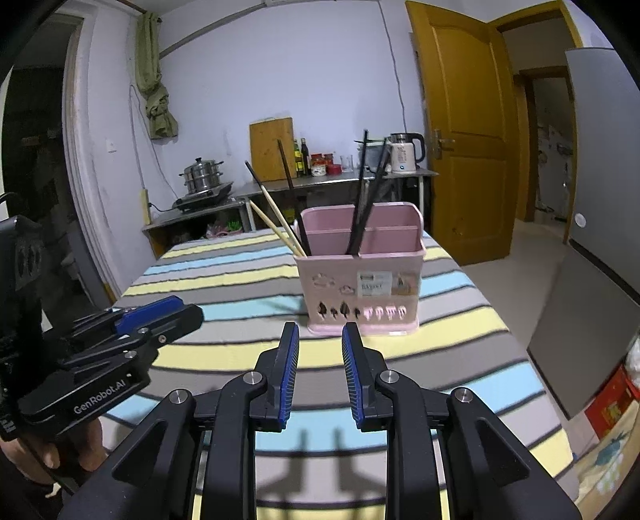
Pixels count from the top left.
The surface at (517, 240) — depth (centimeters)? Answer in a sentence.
The depth is 189 cm.
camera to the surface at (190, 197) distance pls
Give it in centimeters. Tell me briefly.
Roughly 131 cm from the viewpoint.
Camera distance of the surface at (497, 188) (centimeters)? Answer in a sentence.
The surface at (497, 188) sits about 138 cm away.
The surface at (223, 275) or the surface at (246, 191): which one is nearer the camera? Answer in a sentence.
The nearer one is the surface at (223, 275).
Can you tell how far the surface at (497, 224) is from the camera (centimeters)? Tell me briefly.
Close to 151 cm.
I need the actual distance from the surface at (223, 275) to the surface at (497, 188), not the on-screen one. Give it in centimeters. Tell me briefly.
Looks like 184 cm.
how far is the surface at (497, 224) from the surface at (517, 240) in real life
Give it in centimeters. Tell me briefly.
roughly 76 cm
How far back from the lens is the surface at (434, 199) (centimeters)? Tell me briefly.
Roughly 141 cm from the viewpoint.
